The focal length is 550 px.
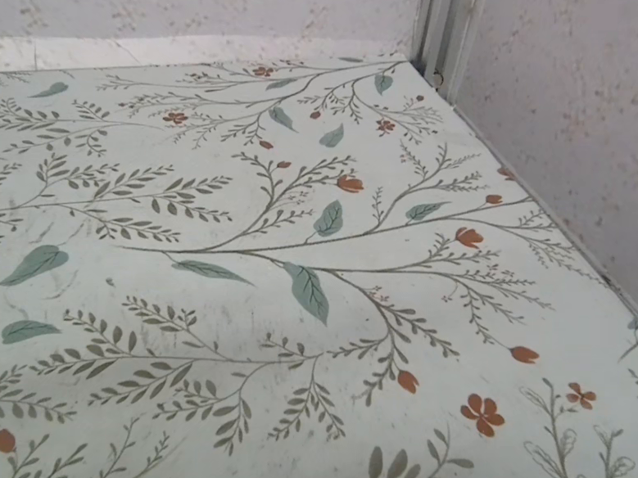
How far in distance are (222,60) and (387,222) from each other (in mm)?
246

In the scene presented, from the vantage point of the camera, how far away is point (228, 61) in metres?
0.47

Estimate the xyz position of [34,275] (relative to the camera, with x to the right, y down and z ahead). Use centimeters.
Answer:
(-13.3, 1.6, 25.0)

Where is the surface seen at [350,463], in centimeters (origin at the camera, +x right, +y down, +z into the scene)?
(1.1, 7.7, 20.1)

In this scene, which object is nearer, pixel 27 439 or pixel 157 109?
pixel 27 439

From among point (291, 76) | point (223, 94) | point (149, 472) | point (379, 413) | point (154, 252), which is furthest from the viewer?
point (291, 76)

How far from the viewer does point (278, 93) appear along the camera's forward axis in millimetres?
403

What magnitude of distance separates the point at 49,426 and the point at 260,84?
0.28m

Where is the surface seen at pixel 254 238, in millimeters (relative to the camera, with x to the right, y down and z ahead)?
(-34, 0, 285)

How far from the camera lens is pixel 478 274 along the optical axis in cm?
28.3

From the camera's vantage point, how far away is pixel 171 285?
256 mm

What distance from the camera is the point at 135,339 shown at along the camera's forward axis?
0.758 ft

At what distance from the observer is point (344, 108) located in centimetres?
39.6

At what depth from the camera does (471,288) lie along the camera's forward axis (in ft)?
0.90

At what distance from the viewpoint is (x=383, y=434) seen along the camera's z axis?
212 millimetres

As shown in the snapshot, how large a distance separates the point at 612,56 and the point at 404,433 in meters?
0.27

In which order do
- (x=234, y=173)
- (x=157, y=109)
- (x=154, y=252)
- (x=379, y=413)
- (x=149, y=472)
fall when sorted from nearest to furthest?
(x=149, y=472)
(x=379, y=413)
(x=154, y=252)
(x=234, y=173)
(x=157, y=109)

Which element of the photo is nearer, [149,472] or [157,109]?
[149,472]

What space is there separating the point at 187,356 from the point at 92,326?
4.4 centimetres

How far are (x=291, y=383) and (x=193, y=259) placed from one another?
3.24 inches

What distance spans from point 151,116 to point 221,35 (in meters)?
0.14

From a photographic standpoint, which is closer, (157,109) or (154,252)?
(154,252)

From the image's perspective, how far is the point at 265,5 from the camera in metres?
0.47
